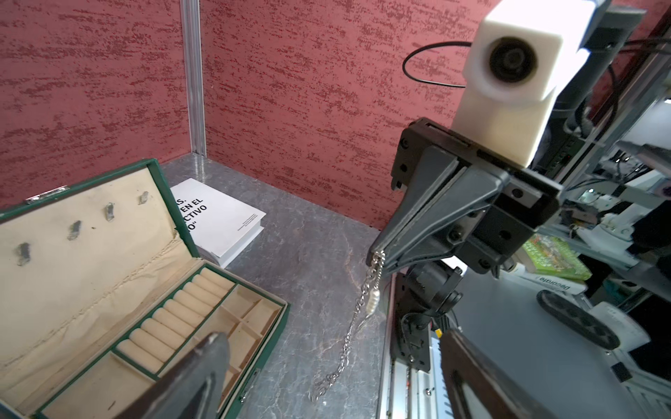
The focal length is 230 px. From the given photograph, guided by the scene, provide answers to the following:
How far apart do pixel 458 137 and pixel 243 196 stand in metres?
0.617

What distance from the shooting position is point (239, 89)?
713 mm

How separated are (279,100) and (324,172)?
0.788 feet

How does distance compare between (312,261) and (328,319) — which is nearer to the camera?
(328,319)

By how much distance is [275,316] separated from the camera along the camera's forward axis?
0.370 metres

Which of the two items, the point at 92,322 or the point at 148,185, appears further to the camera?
the point at 148,185

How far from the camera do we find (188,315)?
33.5cm

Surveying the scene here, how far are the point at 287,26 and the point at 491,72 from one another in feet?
2.139

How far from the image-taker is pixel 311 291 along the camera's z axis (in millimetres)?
485

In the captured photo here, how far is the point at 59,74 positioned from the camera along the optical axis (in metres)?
0.449

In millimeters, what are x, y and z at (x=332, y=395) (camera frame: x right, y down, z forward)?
(-1, 262, 351)

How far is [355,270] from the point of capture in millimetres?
560

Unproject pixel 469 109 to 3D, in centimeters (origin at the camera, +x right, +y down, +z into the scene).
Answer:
(8.6, -5.9, 14.9)

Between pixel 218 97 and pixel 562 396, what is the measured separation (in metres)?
1.072

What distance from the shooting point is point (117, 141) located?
23.20 inches

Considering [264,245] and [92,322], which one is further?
[264,245]

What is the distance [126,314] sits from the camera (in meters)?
0.311
